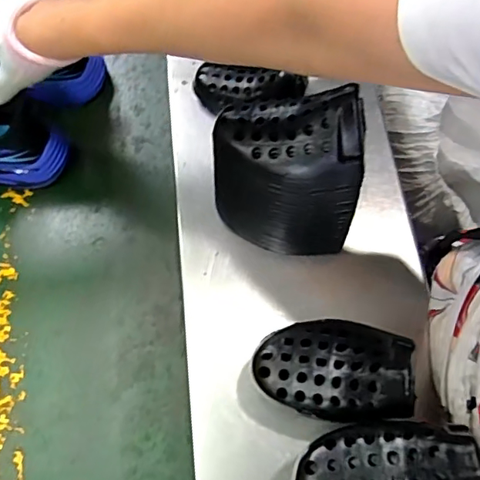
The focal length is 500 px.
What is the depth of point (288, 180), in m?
0.41
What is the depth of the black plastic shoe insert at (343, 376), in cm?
39.7
